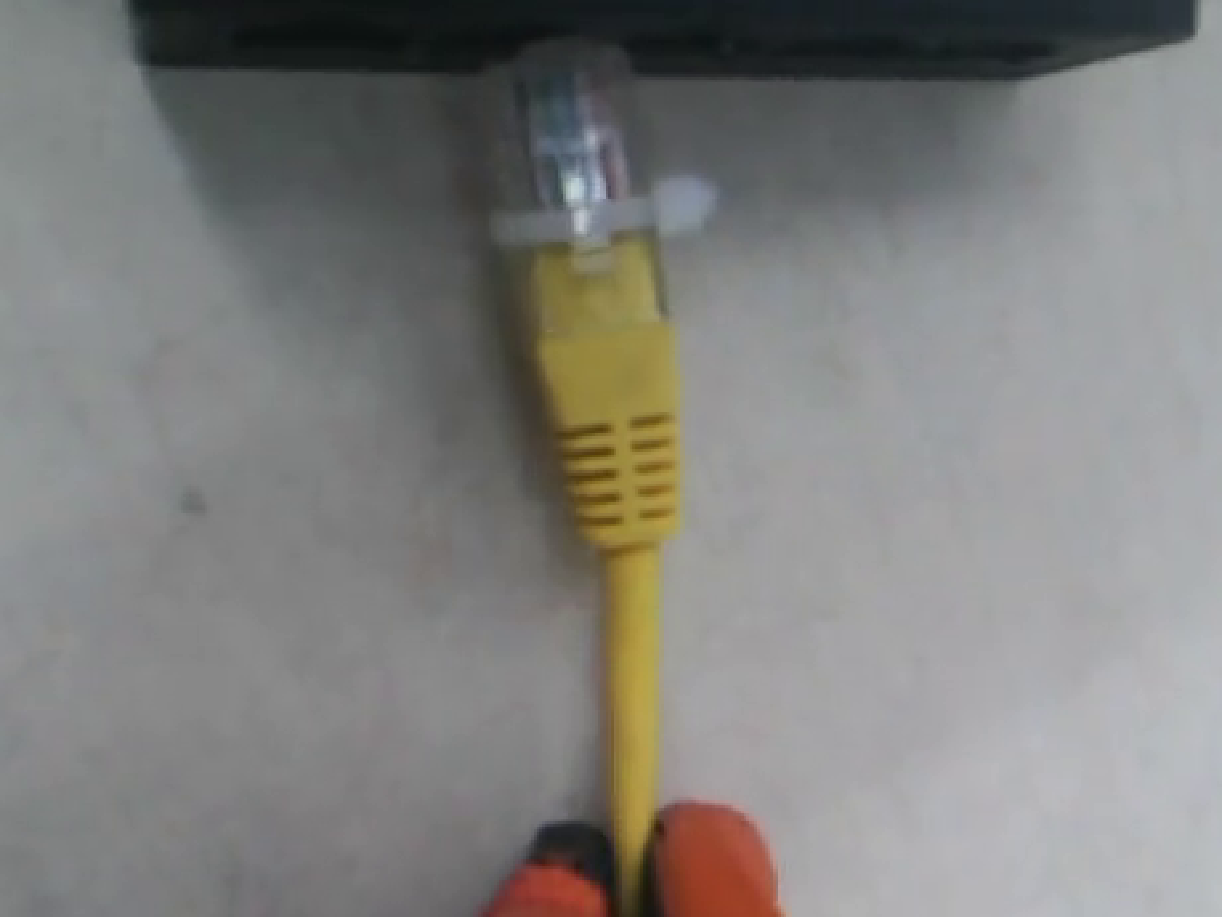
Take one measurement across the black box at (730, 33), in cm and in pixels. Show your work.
True size: about 8.4 cm
Endpoints: (136, 33), (1191, 33)
Size in the image = 1191 - 136 = 1055 px
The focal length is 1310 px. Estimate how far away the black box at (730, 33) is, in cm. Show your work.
Distance from the camera = focal length * true size / size in the image = 1310 * 8.4 / 1055 = 10.4 cm
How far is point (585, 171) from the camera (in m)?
0.100
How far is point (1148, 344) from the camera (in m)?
0.147
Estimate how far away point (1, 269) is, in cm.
10.7
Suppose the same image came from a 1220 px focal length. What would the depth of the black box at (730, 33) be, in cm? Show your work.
Distance from the camera = focal length * true size / size in the image = 1220 * 8.4 / 1055 = 9.7 cm
